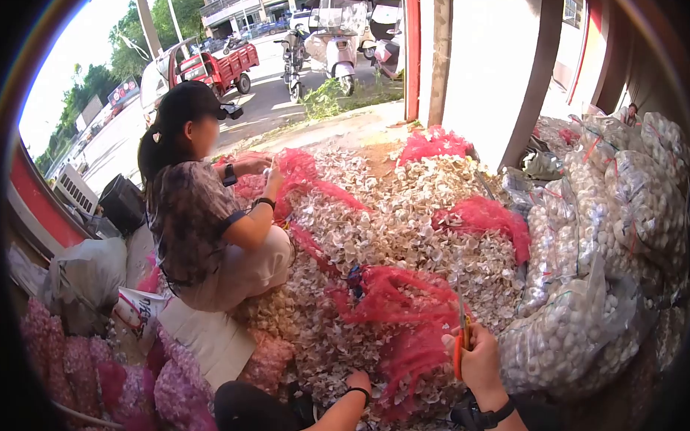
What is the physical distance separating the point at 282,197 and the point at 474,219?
941mm

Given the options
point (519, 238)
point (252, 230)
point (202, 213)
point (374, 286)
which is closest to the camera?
point (202, 213)

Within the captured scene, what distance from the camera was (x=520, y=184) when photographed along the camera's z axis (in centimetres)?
109.0

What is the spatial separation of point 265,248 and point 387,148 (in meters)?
1.058

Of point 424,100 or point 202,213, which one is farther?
point 424,100

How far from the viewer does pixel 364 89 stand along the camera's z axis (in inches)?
108.69

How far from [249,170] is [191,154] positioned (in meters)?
0.344

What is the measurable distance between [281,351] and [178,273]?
444mm

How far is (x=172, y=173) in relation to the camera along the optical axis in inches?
17.67

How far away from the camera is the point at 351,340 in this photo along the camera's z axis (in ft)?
2.300

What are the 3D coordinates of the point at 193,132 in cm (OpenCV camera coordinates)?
(-41.2, -22.8, 49.4)

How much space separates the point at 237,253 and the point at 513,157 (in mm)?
1461

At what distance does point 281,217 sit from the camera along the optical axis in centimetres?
109.9

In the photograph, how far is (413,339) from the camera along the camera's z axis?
2.075ft

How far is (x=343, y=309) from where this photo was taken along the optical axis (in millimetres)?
747

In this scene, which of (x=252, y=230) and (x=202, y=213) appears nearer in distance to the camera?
(x=202, y=213)

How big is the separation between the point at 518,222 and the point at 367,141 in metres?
1.057

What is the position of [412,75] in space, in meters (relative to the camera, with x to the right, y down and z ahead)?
(0.439, -0.949, 1.287)

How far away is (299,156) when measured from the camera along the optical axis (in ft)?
4.632

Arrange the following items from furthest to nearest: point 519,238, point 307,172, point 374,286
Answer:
point 307,172, point 519,238, point 374,286

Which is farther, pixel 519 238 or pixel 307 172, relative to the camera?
pixel 307 172

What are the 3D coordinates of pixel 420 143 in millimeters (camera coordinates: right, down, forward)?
(467, -451, 1330)

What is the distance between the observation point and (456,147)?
4.039 ft
